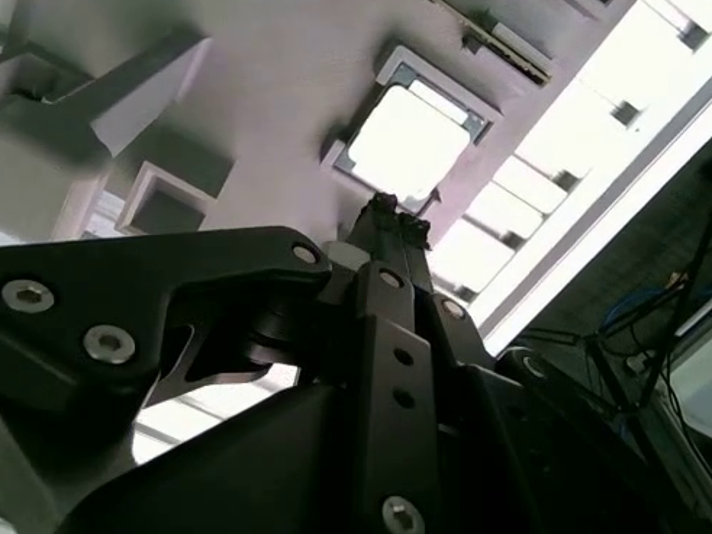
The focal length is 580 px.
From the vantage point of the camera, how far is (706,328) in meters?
1.206

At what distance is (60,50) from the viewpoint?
0.249m

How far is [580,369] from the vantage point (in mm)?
1340

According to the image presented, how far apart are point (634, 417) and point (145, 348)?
111.9 centimetres

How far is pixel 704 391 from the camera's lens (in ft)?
4.239

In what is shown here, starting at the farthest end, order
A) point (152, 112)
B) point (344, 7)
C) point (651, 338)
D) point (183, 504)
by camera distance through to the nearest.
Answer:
1. point (651, 338)
2. point (344, 7)
3. point (152, 112)
4. point (183, 504)

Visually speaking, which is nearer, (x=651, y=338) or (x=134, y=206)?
(x=134, y=206)

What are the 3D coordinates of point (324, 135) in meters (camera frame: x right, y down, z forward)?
(-0.015, -0.061, 0.269)

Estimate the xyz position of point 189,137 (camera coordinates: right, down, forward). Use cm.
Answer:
(-7.8, -6.1, 26.9)

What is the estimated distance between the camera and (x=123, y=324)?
7.7 centimetres

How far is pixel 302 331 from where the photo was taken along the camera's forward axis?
11.3 centimetres

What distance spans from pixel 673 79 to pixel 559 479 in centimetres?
24.3

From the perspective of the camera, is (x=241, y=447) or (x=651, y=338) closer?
(x=241, y=447)

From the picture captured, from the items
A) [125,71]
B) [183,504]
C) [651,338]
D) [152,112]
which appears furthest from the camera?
[651,338]

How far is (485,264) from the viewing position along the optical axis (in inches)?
12.36

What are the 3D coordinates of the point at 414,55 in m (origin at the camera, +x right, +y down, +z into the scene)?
(0.024, -0.087, 0.240)

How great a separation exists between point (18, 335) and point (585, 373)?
4.580ft

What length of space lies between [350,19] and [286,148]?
2.52 inches

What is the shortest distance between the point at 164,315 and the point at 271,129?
198mm

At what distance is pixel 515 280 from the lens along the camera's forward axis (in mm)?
319

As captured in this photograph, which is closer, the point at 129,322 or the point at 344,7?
the point at 129,322

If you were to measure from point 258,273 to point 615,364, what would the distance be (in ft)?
4.775

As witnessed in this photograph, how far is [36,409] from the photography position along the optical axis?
69 mm
